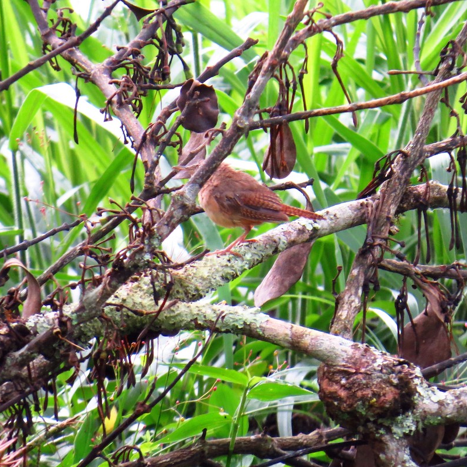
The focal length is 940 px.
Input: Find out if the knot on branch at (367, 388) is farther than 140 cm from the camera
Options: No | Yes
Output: No
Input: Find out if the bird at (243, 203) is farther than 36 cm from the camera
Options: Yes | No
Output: Yes
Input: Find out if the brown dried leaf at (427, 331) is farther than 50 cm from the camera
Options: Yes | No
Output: Yes
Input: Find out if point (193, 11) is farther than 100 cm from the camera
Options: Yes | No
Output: No
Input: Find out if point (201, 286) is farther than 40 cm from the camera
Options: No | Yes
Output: Yes
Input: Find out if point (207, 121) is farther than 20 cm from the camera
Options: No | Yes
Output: Yes
